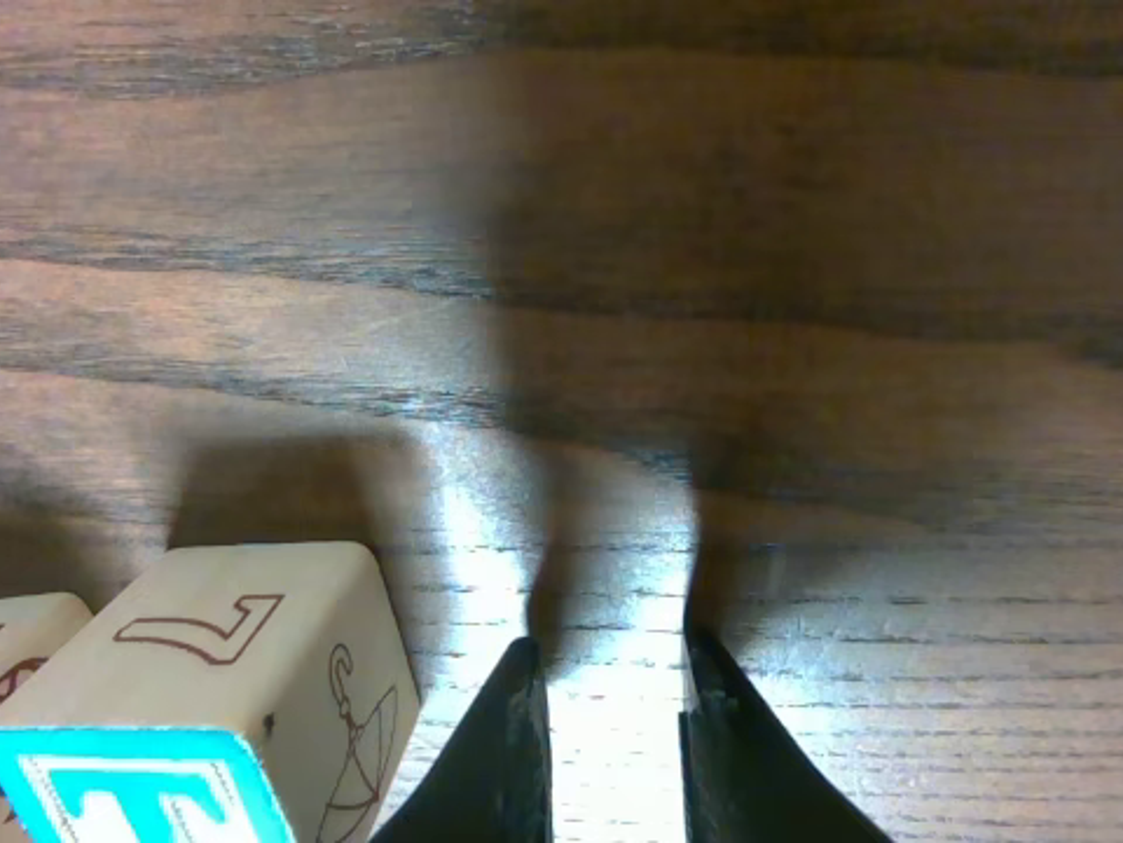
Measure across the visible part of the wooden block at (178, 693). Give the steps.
Physical size ≈ 4.3 cm
Edge pixels: (17, 693), (415, 693)
Apparent size = 415 - 17 = 398 px
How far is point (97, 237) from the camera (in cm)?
8.2
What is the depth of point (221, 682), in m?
0.07
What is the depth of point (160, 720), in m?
0.07
